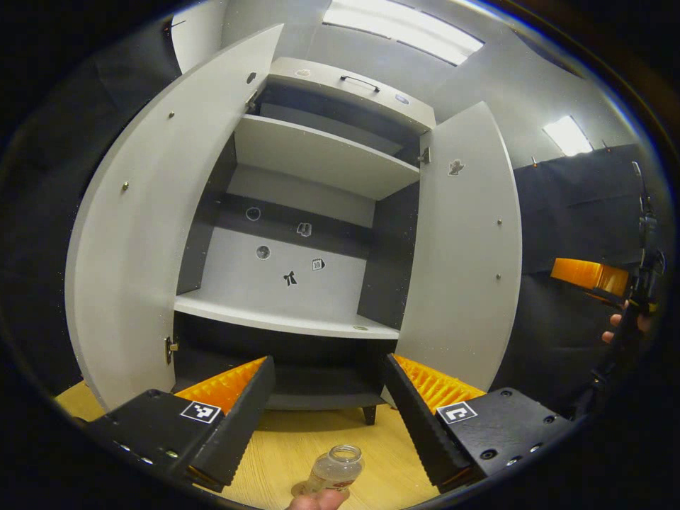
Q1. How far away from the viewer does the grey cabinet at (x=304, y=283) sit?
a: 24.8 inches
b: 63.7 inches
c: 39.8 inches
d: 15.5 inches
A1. a

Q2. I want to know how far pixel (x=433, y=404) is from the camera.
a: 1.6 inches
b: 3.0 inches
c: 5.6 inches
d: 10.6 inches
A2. b

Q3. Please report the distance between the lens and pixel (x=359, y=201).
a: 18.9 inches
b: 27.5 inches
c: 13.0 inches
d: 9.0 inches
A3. b

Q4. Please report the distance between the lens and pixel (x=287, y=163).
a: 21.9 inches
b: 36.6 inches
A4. a

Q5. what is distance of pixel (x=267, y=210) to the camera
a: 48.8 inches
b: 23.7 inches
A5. b

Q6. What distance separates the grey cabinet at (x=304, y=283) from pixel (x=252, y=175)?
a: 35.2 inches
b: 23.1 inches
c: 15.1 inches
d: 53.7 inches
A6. c

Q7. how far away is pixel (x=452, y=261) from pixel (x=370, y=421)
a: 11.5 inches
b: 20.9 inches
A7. b

